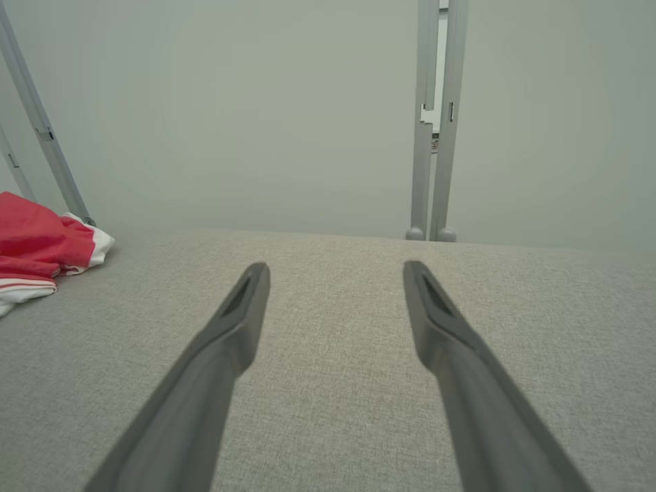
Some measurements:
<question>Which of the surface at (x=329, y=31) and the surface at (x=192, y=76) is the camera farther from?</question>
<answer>the surface at (x=192, y=76)</answer>
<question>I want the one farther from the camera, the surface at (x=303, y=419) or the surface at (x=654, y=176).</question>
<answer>the surface at (x=654, y=176)</answer>
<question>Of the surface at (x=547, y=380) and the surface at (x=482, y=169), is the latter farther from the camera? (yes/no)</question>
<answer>yes</answer>
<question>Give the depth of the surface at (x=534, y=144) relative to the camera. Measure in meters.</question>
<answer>0.622 metres</answer>
